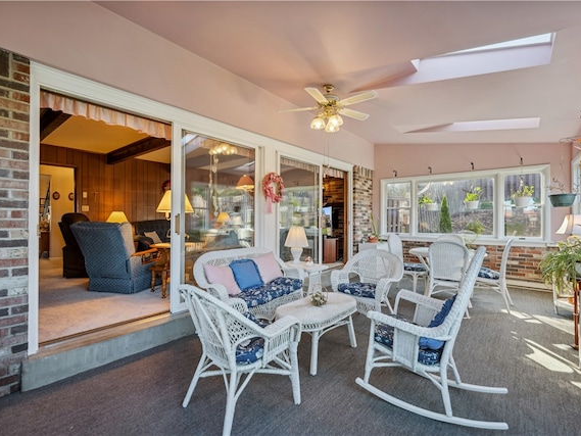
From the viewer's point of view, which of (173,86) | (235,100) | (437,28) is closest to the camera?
(437,28)

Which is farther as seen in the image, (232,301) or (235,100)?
(235,100)

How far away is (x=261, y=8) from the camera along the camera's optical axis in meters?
2.42

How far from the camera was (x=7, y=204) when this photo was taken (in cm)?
218

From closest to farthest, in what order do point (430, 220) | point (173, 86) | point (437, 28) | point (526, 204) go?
point (437, 28) → point (173, 86) → point (526, 204) → point (430, 220)

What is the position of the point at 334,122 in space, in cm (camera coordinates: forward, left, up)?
(350, -51, 111)

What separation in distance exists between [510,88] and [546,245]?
137 inches

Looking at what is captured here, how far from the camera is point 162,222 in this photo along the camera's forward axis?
7322 mm

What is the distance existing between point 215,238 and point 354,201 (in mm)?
3651

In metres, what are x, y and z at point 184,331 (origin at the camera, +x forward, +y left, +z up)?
(3.19, 1.13, -1.20)

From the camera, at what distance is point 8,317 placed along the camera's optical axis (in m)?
2.18

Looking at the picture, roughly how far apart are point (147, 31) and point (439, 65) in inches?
121

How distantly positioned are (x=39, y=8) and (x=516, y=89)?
15.2 ft

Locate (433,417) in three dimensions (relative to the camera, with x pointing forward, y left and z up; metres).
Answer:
(1.91, -0.90, -1.25)

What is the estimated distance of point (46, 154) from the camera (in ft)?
21.1

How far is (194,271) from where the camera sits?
3.04 metres

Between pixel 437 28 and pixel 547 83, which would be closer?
pixel 437 28

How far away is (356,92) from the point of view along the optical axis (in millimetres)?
3989

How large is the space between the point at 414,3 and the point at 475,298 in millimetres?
4413

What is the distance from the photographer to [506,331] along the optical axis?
345 centimetres

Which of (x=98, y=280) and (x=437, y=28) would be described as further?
(x=98, y=280)

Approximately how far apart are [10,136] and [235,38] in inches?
79.9

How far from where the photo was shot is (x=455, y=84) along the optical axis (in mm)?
3452
